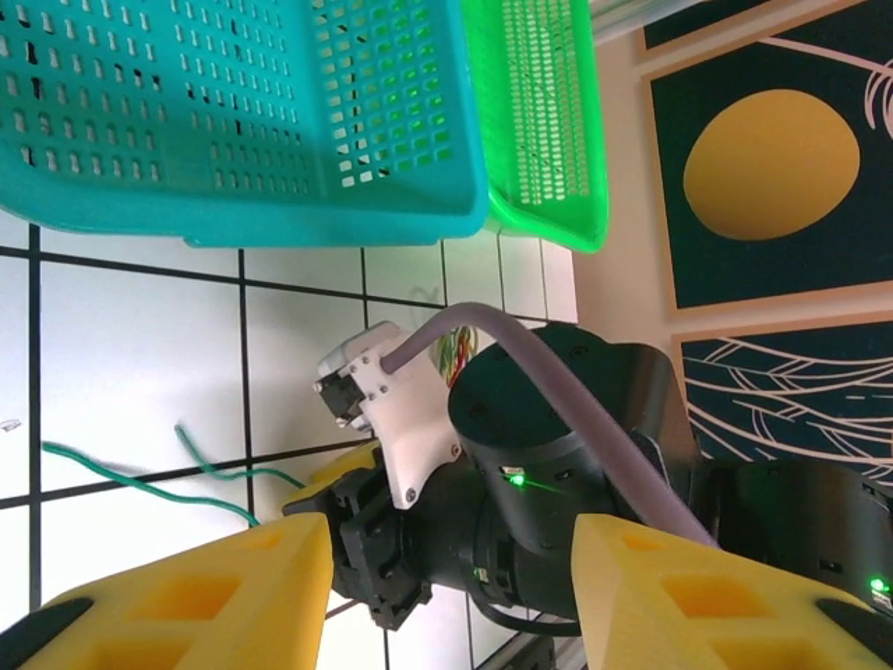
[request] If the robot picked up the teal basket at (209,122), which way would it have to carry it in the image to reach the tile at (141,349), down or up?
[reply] down
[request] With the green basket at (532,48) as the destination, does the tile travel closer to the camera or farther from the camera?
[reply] farther
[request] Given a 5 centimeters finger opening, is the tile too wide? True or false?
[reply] true
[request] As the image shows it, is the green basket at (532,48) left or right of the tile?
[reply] right
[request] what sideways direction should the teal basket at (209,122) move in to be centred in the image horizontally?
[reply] right
